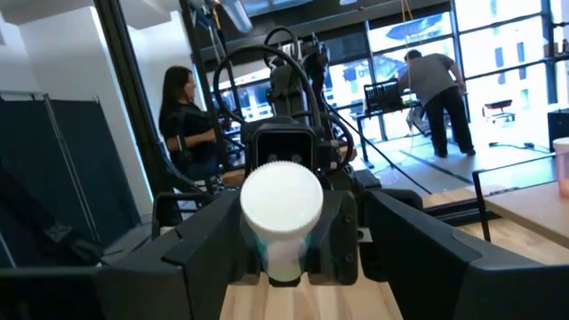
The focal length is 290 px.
Does the surface at (44, 132) lie beyond 2 m of the camera? Answer yes or no.
yes
What's the camera's distance to the surface at (540, 41)?
about 4.1 m
Camera distance of the surface at (99, 48)?
about 3.4 m
Range to the surface at (405, 103)?
about 4.1 m
